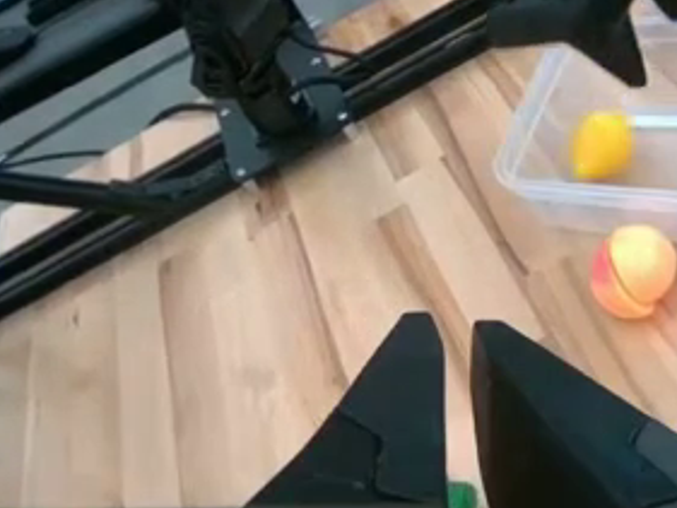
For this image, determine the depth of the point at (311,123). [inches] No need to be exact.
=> 28in
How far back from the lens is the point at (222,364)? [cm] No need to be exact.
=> 62cm
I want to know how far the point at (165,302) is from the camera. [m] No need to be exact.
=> 0.69m
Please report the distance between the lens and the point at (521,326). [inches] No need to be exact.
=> 20in
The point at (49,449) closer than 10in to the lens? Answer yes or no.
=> No
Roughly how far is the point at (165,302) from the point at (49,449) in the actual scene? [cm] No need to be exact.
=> 15cm
